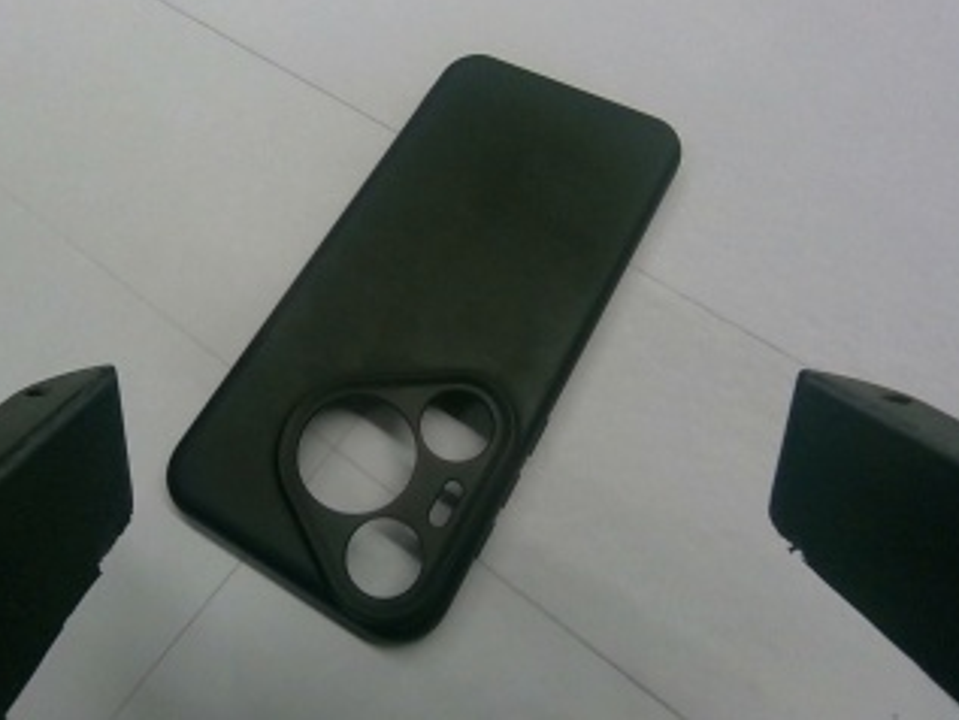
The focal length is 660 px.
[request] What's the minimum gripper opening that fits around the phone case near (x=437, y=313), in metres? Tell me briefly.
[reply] Side to side, the width of the phone case near (x=437, y=313) is about 0.076 m.
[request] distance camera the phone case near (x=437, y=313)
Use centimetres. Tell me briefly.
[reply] The camera is separated from the phone case near (x=437, y=313) by 17.7 cm.
